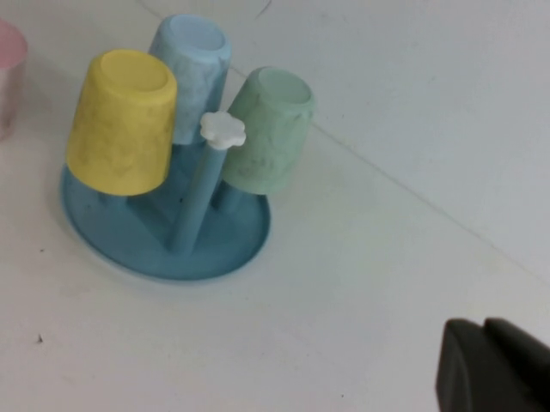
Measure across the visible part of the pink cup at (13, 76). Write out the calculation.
Actual size ≈ 8.8 cm
Edges: (13, 27), (13, 129)
Size in pixels = 129 − 27 = 102 px
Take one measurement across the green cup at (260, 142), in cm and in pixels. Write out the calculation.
Actual size ≈ 10.2 cm
Edges: (244, 190), (284, 71)
Size in pixels = √((284 − 244)² + (190 − 71)²) = 126 px
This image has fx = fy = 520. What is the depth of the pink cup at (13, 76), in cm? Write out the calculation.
Distance from the camera = focal length × actual size / size in pixels = 520 × 8.8 / 102 = 44.9 cm
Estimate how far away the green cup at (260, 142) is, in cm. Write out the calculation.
Distance from the camera = focal length × actual size / size in pixels = 520 × 10.2 / 126 = 42.1 cm
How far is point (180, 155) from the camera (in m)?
0.501
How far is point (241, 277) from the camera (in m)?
0.452
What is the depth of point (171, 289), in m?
0.420
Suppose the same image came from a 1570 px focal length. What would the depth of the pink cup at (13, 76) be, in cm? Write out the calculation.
Distance from the camera = focal length × actual size / size in pixels = 1570 × 8.8 / 102 = 135.5 cm
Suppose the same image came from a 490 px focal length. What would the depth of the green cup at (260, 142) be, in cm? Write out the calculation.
Distance from the camera = focal length × actual size / size in pixels = 490 × 10.2 / 126 = 39.7 cm
